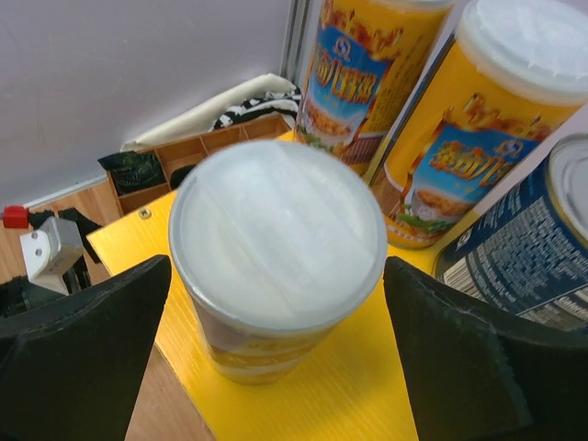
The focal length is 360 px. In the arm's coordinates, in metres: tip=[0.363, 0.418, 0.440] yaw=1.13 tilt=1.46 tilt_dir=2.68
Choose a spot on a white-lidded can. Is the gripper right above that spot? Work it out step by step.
White-lidded can: at (276, 249)
Where the gripper would land: (275, 265)
Offset right in the picture ≈ -0.006 m
Offset up in the picture ≈ -0.016 m (measured parallel to the ground, though from here the point appears above the landing spot)
Picture right, in the arm's axes = (cos(yaw), sin(yaw)) = (cos(1.13), sin(1.13)) = (0.427, 0.904)
Picture up, in the arm's axes = (-sin(yaw), cos(yaw)) = (-0.904, 0.427)
Move = offset right × picture right + offset up × picture up = -0.006 × (0.427, 0.904) + (-0.016) × (-0.904, 0.427) = (0.012, -0.012) m
Goal = tip + move = (0.363, 0.418) + (0.012, -0.012) = (0.375, 0.406) m
Distance to move = √(0.012² + (-0.012)²) = 0.017 m
Lined up (within 0.02 m)? 0.017 < 0.02, so yes
